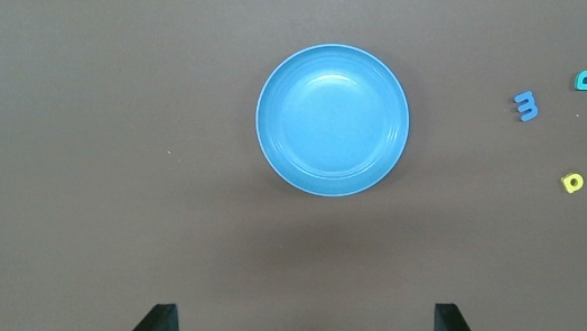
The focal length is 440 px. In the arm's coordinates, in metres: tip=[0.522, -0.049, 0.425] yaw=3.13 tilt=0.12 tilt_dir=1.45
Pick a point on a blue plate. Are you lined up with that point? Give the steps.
Blue plate: at (333, 110)
Where the gripper would land: (331, 130)
Offset right in the image ≈ 0.004 m
Offset up in the image ≈ 0.027 m
Image right, in the arm's axes = (cos(yaw), sin(yaw)) = (cos(3.13), sin(3.13)) = (-1.000, 0.012)
Image up, in the arm's axes = (-sin(yaw), cos(yaw)) = (-0.012, -1.000)
Move = offset right * image right + offset up * image up = 0.004 * (-1.000, 0.012) + 0.027 * (-0.012, -1.000) = (-0.004, -0.027) m
Target = tip + move = (0.522, -0.049) + (-0.004, -0.027) = (0.518, -0.076) m
Distance to move = sqrt((-0.004)^2 + (-0.027)^2) = 0.027 m
Lined up (within 0.02 m)? 0.027 >= 0.02, so no
